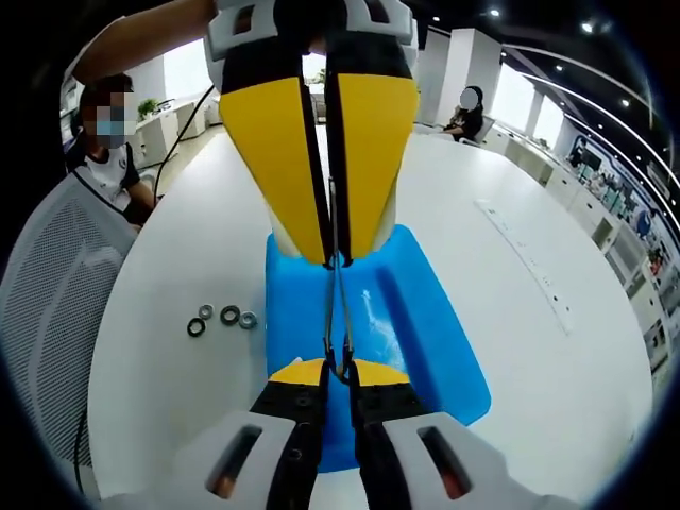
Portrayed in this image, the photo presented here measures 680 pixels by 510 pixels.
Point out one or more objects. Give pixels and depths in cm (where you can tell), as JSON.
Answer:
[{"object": "tweezers", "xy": [338, 308]}, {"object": "washers", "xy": [231, 315], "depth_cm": 17.6}, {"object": "blue container", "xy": [436, 330], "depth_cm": 14.8}]

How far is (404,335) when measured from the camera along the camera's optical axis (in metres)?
0.174

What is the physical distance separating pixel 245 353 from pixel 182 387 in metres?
0.066

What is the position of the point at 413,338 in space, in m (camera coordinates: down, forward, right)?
(0.065, 0.171, 0.059)

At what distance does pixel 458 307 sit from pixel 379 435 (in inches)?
7.20

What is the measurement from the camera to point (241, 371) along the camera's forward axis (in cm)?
14.4

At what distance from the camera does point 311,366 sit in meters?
0.095

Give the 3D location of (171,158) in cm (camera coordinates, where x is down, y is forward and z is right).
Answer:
(-144.2, 228.3, -242.7)

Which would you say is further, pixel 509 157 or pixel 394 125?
pixel 509 157

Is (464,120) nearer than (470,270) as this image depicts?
No

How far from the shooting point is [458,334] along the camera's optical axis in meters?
0.126

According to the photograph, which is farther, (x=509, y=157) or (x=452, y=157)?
(x=509, y=157)

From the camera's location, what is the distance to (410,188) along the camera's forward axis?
14.11 inches

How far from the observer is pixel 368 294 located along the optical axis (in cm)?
20.2

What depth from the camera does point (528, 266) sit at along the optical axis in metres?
0.255

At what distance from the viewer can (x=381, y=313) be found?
188 mm

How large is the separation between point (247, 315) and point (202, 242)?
0.122 meters

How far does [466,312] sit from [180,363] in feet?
0.882
